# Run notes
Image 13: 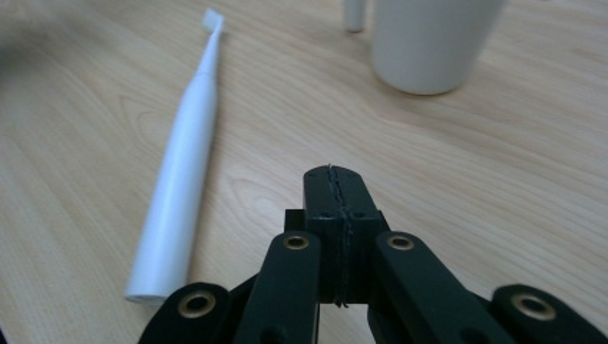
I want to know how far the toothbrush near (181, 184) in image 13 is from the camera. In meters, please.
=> about 0.166 metres
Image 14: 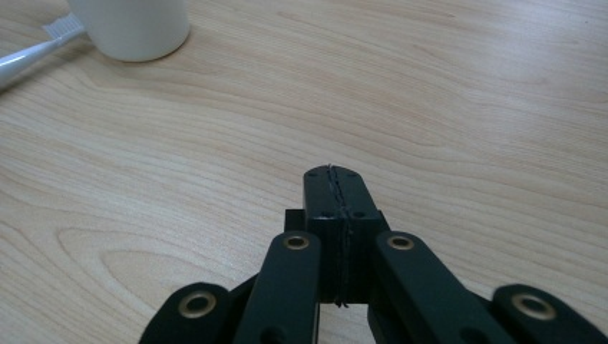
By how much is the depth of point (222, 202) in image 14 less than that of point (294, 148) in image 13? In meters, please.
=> 0.031 metres
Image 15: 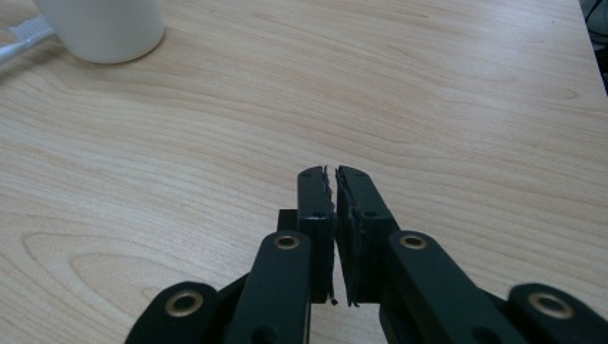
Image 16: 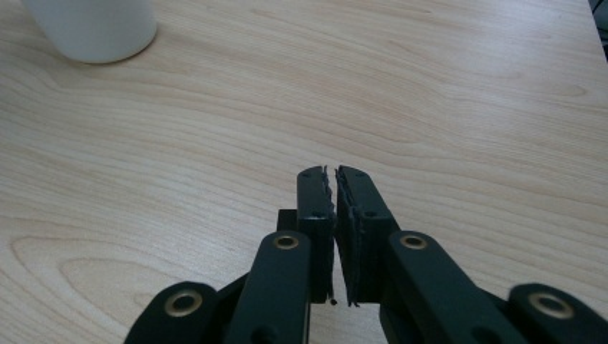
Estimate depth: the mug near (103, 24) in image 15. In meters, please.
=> about 0.197 metres
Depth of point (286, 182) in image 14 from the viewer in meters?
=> about 0.169 metres
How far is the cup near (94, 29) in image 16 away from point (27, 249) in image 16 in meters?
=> about 0.136 metres
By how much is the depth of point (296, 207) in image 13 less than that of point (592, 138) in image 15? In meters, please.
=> 0.026 metres
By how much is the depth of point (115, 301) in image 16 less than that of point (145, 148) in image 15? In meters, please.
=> 0.050 metres
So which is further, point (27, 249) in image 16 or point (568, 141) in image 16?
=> point (568, 141) in image 16
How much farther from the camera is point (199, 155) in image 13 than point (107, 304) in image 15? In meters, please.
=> 0.047 metres
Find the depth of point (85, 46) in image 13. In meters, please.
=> about 0.274 metres
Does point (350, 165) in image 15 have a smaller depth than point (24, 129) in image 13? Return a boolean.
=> true
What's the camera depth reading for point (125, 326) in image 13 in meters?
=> about 0.145 metres
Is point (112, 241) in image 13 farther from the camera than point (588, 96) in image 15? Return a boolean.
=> false
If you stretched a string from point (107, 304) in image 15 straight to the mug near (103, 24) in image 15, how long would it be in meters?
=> about 0.169 metres
